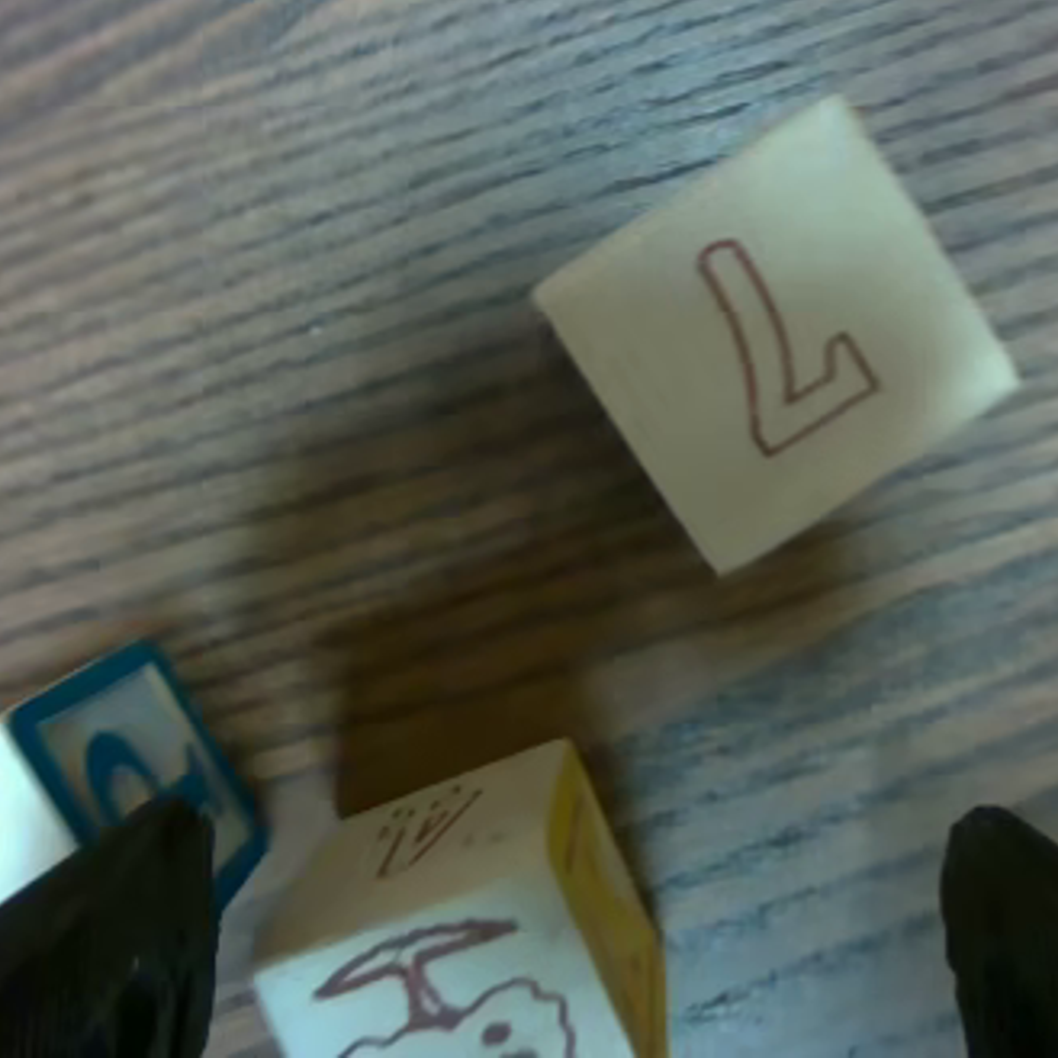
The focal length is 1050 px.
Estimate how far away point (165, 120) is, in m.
0.114
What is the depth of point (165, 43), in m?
0.113
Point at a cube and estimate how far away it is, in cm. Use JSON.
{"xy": [766, 319], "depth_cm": 8.5}
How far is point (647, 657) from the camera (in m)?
0.119
